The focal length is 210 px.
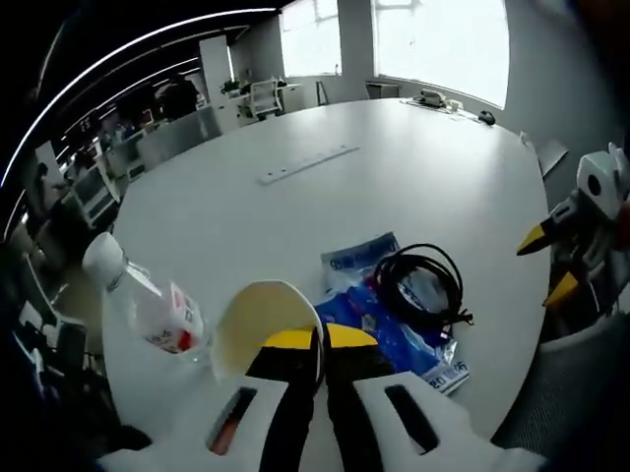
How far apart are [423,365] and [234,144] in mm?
788

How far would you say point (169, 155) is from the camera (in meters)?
0.720

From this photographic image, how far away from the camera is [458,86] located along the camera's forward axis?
1.489 meters

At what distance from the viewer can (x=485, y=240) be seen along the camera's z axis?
0.269 m

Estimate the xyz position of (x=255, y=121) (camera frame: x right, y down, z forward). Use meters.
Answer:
(-1.032, -1.772, 2.808)

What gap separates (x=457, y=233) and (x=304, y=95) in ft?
12.648

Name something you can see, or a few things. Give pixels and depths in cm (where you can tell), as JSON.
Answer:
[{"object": "round white table", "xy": [413, 188], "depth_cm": 37.8}, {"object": "long white power strip", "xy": [307, 164], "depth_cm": 46.9}, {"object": "coiled black cable", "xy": [420, 282]}, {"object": "paper cup", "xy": [258, 324], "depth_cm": 11.0}, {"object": "clear plastic water bottle", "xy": [139, 301]}]

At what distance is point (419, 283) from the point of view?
0.738 ft

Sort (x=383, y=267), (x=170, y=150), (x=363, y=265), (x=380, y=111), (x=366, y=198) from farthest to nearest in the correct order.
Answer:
1. (x=380, y=111)
2. (x=170, y=150)
3. (x=366, y=198)
4. (x=363, y=265)
5. (x=383, y=267)

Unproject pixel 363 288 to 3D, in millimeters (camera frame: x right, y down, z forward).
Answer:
(42, 53, 196)

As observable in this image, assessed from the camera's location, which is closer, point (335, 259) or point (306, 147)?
point (335, 259)

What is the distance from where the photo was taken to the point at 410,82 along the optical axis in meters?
1.857

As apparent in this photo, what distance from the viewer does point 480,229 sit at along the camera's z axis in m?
0.287

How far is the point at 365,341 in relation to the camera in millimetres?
88

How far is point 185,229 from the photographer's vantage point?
33.9 centimetres

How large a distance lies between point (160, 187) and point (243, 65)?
5.965m

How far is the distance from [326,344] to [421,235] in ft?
0.828

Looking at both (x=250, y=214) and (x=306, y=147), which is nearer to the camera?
(x=250, y=214)
